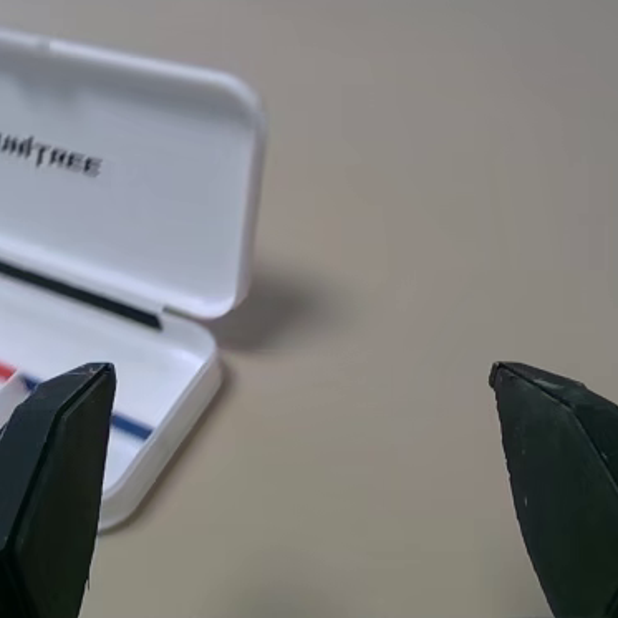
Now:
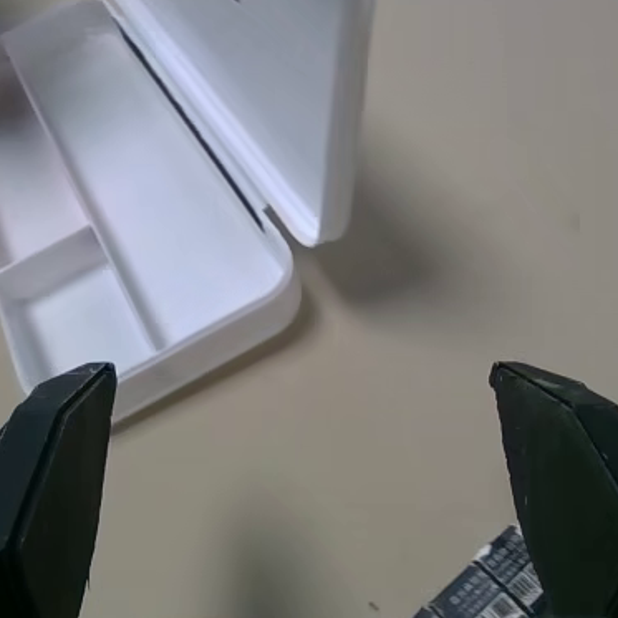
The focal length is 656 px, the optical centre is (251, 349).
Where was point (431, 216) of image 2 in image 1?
hidden
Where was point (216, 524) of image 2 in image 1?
out of view
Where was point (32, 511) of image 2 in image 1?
on the gripper
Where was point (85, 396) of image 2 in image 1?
on the gripper
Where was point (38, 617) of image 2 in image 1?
on the gripper
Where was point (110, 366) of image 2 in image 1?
on the gripper
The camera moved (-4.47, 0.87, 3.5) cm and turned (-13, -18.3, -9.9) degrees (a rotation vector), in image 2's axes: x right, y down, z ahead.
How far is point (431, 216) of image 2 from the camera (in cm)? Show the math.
In image 1: hidden, so can't triangulate
Estimated depth: about 20.9 cm
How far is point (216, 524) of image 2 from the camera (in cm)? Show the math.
In image 1: out of view, so can't triangulate
Estimated depth: about 16.2 cm
